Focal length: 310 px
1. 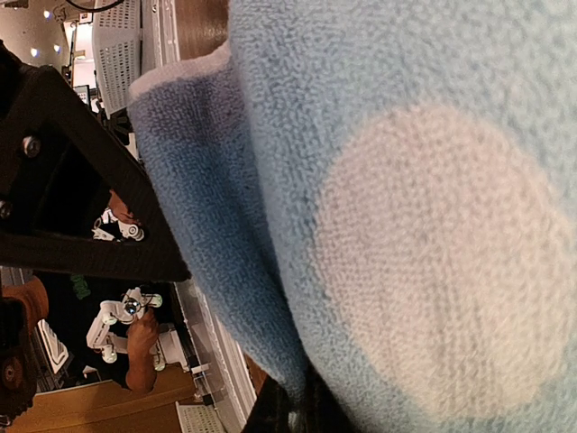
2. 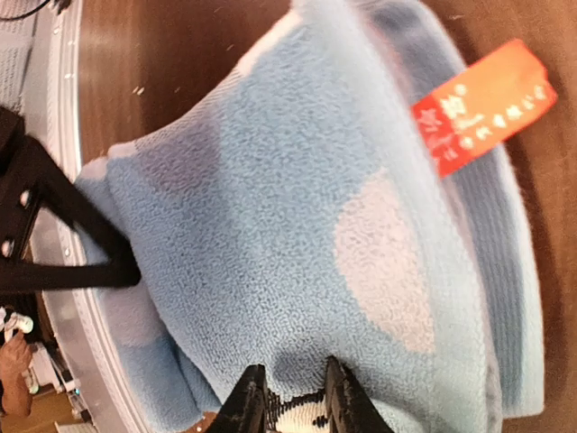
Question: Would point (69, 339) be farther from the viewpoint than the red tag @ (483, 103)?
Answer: yes

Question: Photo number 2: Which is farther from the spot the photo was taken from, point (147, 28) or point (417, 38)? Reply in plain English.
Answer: I think point (147, 28).

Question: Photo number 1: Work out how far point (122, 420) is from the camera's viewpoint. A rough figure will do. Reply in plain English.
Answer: I'd say 170 centimeters.

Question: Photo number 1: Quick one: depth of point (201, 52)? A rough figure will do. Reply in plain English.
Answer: Maybe 15 centimeters.

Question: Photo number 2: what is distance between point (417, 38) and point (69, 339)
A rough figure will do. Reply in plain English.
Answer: It comes to 59 centimeters.

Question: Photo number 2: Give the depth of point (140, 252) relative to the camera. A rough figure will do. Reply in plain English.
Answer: Maybe 11 centimeters.

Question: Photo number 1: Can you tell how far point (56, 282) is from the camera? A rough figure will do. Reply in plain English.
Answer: It's roughly 74 centimeters from the lens.

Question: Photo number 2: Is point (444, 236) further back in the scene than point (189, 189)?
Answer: no

